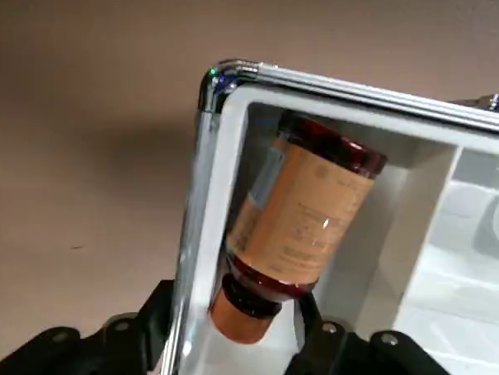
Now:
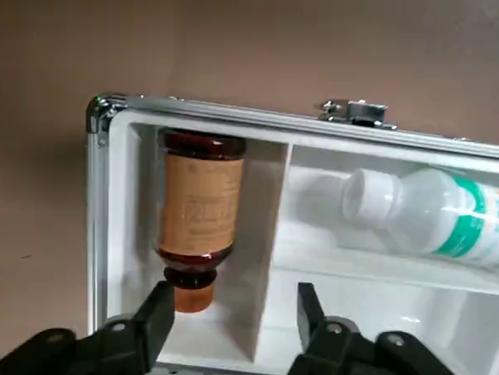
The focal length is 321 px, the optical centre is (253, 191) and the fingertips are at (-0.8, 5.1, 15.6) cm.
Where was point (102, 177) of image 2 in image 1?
[208, 168]
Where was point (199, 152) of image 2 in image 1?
[334, 154]
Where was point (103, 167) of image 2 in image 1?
[211, 156]
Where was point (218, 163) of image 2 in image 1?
[352, 175]
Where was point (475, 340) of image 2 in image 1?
out of view
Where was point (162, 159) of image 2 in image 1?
[281, 149]
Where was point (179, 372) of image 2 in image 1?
out of view
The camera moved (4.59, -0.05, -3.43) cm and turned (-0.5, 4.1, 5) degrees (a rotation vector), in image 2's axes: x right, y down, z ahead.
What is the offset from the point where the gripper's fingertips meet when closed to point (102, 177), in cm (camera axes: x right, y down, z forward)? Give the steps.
Same point in image 1: (208, 168)
Lens distortion: small
With the camera's turn undone = (208, 168) rotated by (0.5, -4.1, -5) degrees = (182, 170)
Disparity in x = 182 - 102 = 80 px
Pixels from centre = 182 - 253 = -71 px
Depth = (focal length × move right - pixels from centre × move ahead) / disparity = (321 × 4.59 - (-71) × (-3.43)) / 80 = (1473.39 - 243.53) / 80 = 1229.86 / 80 = 15.4 cm
Right of the camera = (x - centre x) × depth / focal length = (102 - 253) × 15.4 / 321 = -7.2 cm
Down from the camera = (y - centre y) × depth / focal length = (177 - 191) × 15.4 / 321 = -0.7 cm
Offset = (right, down, depth) - fingertips = (-7.2, -0.7, 15.4) - (-0.8, 5.1, 15.6) = (-6.4, -5.8, -0.2) cm
Between the fingers? no
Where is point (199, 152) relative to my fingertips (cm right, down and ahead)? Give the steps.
Same point in image 1: (334, 154)
Lens distortion: small
With the camera's turn undone = (334, 154) rotated by (0.5, -4.1, -5) degrees = (306, 146)
Disparity in x = 306 - 199 = 107 px
Pixels from centre = 306 - 253 = 53 px
Depth = (focal length × move right - pixels from centre × move ahead) / disparity = (321 × 4.59 - 53 × (-3.43)) / 107 = (1473.39 - (-181.79)) / 107 = 1655.18 / 107 = 15.5 cm
Right of the camera = (x - centre x) × depth / focal length = (199 - 253) × 15.5 / 321 = -2.6 cm
Down from the camera = (y - centre y) × depth / focal length = (152 - 191) × 15.5 / 321 = -1.9 cm
Offset = (right, down, depth) - fingertips = (-2.6, -1.9, 15.5) - (-0.8, 5.1, 15.6) = (-1.8, -7.0, -0.1) cm
Between the fingers? no
